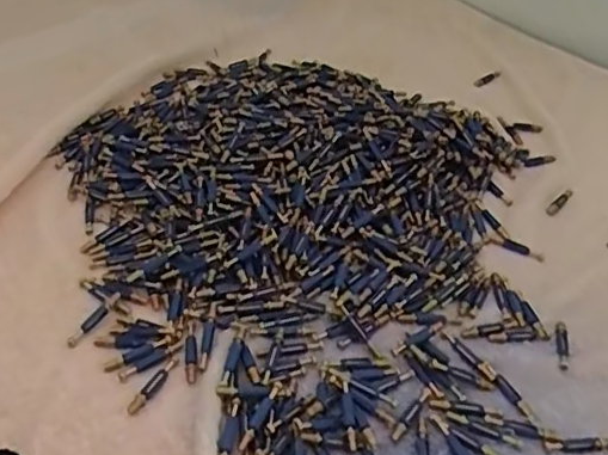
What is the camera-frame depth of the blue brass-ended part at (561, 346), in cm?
41.7
